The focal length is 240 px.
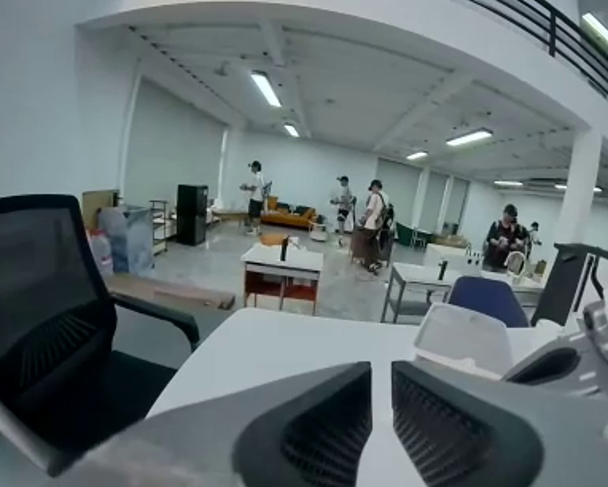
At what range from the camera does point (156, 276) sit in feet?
9.578

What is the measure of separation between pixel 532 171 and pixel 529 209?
2.949 feet

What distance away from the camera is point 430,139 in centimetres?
401.1

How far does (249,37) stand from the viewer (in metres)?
2.173

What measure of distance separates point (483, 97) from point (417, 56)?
997mm

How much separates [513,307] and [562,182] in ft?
16.013

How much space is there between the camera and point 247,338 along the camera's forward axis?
0.515m

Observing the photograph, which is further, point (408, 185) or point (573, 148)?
point (408, 185)

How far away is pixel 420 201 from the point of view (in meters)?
4.454

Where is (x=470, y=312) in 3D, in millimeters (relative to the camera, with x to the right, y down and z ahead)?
(407, 181, 490)

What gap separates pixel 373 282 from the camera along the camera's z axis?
11.555 ft

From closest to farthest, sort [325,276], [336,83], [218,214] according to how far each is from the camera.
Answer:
[336,83], [325,276], [218,214]

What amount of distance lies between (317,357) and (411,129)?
4.539m

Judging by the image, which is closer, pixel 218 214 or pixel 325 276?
pixel 325 276

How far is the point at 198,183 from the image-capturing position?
16.281 ft

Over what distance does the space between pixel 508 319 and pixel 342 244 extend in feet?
14.963

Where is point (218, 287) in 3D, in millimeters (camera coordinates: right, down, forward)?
(-1010, 506, 2869)

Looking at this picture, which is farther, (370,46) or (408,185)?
(408,185)

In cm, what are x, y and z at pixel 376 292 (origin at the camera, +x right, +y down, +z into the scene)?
(98.4, 68.8, 318.7)

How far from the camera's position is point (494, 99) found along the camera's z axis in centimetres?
190.9

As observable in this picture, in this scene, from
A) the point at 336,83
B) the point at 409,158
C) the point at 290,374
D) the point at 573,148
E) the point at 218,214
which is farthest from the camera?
the point at 218,214

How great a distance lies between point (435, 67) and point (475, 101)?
0.825 meters

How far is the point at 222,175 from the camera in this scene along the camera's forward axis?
17.826 ft
